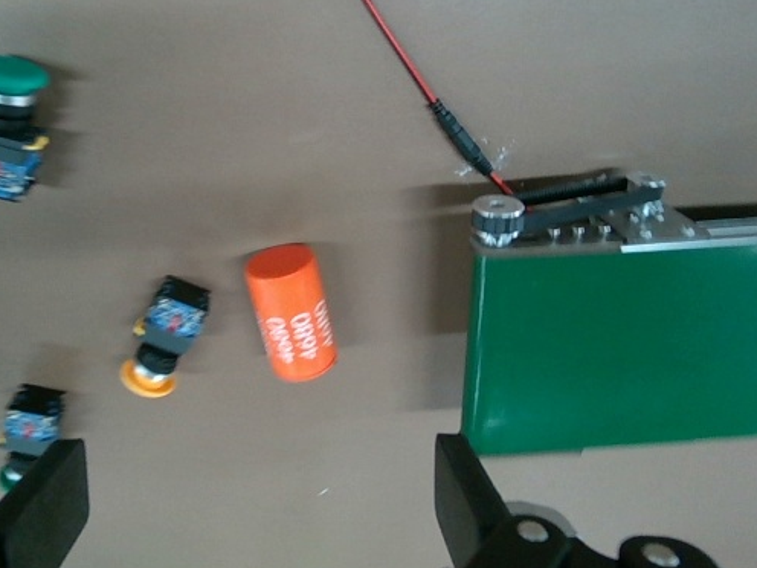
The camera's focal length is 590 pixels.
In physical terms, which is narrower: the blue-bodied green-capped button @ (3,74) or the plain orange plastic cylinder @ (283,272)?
blue-bodied green-capped button
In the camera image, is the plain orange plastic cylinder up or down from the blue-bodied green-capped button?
down
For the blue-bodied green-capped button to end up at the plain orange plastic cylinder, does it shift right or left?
right
